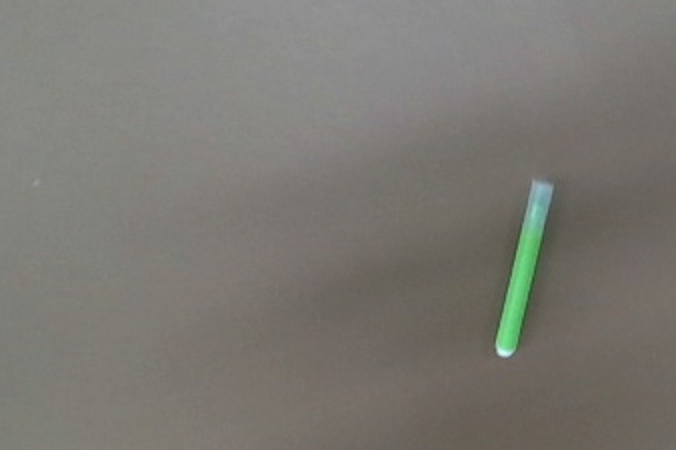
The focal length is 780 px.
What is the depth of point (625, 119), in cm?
52.7
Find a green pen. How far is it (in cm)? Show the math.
Pixel: (541, 195)
Opposite edges: (503, 357), (543, 181)
Span in pixels = sqrt((543 - 503)**2 + (357 - 181)**2) = 180 px
Physical span ~ 13.2 cm
Distance = focal length * physical span / span in pixels = 780 * 13.2 / 180 = 57.2 cm
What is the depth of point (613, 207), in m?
0.545
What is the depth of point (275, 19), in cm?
51.0
